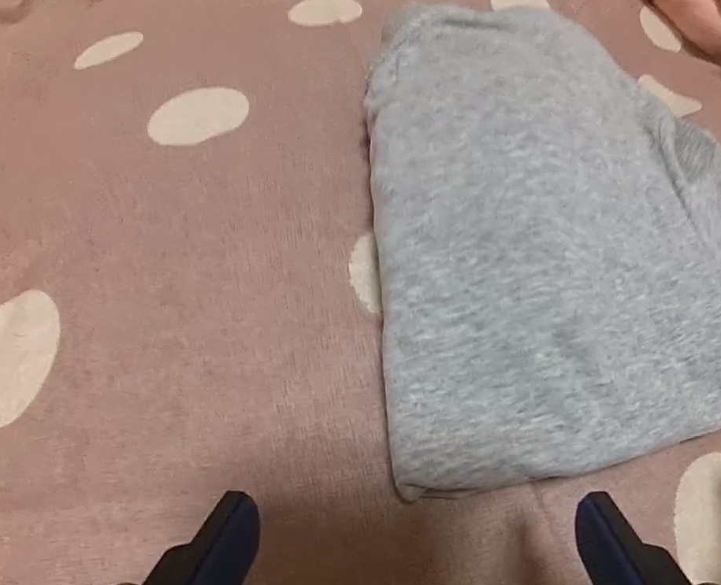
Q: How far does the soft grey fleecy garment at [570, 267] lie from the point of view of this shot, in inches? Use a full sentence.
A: Looking through the camera, the soft grey fleecy garment at [570, 267] is about 6 inches away.
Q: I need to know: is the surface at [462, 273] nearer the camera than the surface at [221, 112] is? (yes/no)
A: yes
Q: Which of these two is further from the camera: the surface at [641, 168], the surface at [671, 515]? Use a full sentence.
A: Out of the surface at [641, 168] and the surface at [671, 515], the one further from the camera is the surface at [641, 168].
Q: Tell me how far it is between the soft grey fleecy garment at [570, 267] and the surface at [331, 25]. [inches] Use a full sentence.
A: Measured point to point, the soft grey fleecy garment at [570, 267] and the surface at [331, 25] are 13 inches apart.
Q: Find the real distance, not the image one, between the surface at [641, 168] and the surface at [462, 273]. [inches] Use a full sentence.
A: The estimated distance from the surface at [462, 273] to the surface at [641, 168] is 5 inches.
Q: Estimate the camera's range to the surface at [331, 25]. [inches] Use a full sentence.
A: The surface at [331, 25] has a depth from the camera of 15 inches.
